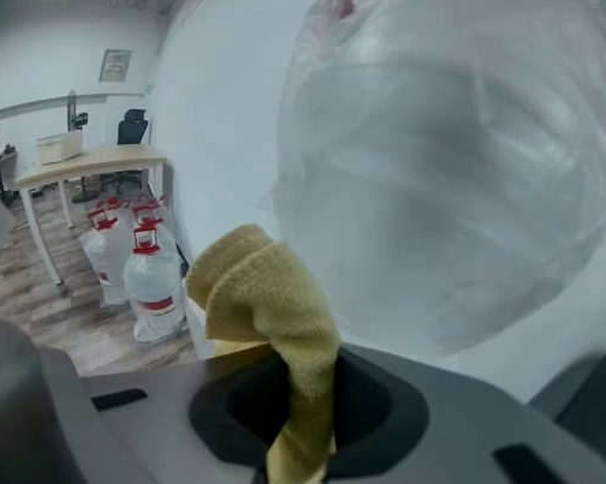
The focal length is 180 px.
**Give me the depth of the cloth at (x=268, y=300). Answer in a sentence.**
The cloth at (x=268, y=300) is at a depth of 3.1 inches.

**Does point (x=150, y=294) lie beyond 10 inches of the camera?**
Yes.

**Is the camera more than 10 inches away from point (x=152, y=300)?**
Yes.

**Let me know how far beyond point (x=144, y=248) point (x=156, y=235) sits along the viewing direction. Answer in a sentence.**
Subtracting the depth of point (x=144, y=248) from that of point (x=156, y=235) gives 4.1 inches.

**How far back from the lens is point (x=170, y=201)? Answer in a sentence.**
From the lens, point (x=170, y=201) is about 49.0 inches away.

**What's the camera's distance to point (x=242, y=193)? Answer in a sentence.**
Seen from the camera, point (x=242, y=193) lies at a depth of 22.2 inches.

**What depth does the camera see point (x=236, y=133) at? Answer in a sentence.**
Along the camera's viewing axis, point (x=236, y=133) is 21.5 inches out.

